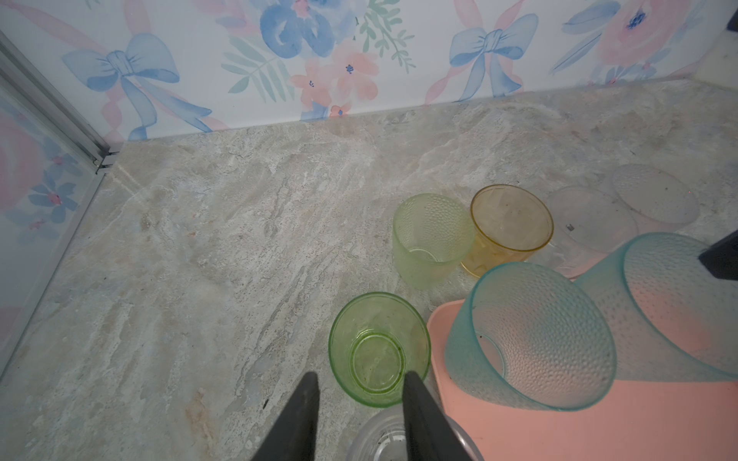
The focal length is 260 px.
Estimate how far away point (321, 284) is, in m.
0.297
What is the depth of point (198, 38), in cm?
36.8
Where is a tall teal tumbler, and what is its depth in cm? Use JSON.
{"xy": [670, 309], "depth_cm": 15.3}
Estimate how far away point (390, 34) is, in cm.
40.1
